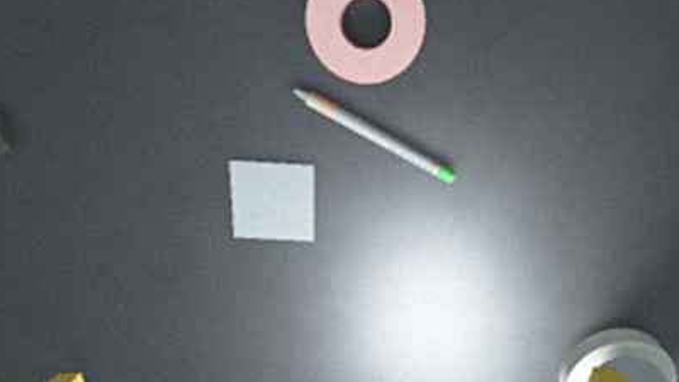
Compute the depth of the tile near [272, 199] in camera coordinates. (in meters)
From the lens, the tile near [272, 199] is about 0.365 meters away.
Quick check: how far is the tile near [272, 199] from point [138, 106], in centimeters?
A string stretched from the tile near [272, 199] to point [138, 106] would measure 10.6 centimeters.
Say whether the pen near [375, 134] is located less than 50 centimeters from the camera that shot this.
Yes
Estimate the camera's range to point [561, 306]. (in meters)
Seen from the camera, point [561, 306] lies at a depth of 0.375 meters.
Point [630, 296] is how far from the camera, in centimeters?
The z-distance from the camera to point [630, 296] is 36.6 centimeters.
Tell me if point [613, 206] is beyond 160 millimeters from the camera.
Yes
